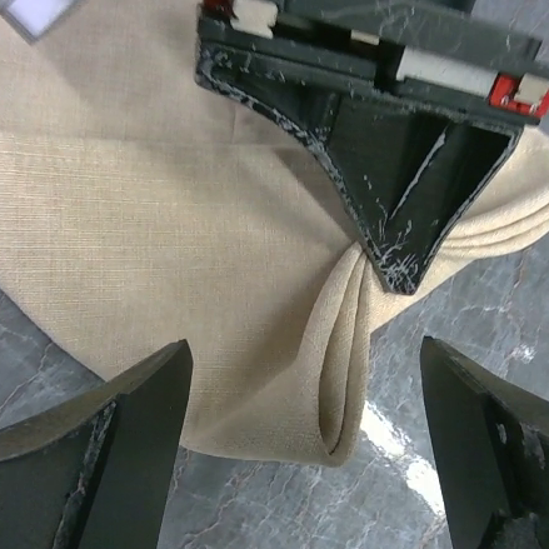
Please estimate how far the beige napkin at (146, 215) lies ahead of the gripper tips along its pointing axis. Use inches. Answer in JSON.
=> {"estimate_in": 2.7}
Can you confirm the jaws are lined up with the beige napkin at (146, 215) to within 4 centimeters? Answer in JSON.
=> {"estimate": false}
